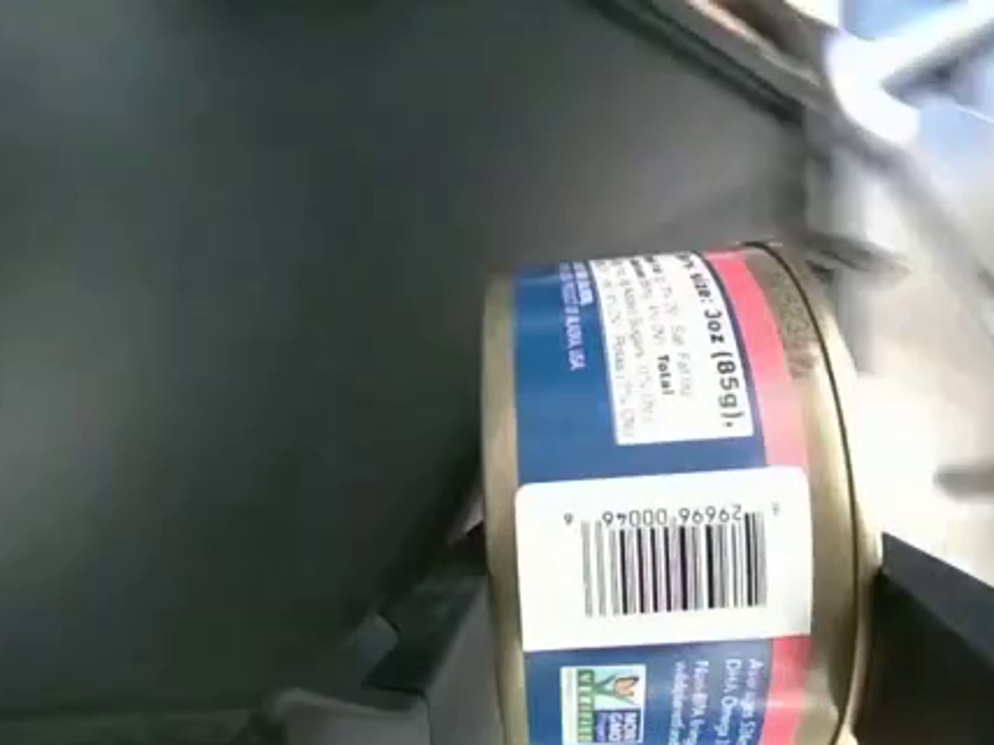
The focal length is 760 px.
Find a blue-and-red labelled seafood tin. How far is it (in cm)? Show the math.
Position in the image: (681, 548)
Edges: (489, 534), (855, 505)
Size in the image = sqrt((855 - 489)^2 + (534 - 505)^2) = 367 px
True size ≈ 4.1 cm
Depth = focal length * true size / size in the image = 760 * 4.1 / 367 = 8.5 cm
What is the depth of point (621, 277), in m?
0.10
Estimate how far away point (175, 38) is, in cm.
29.4
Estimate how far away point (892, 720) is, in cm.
8.0
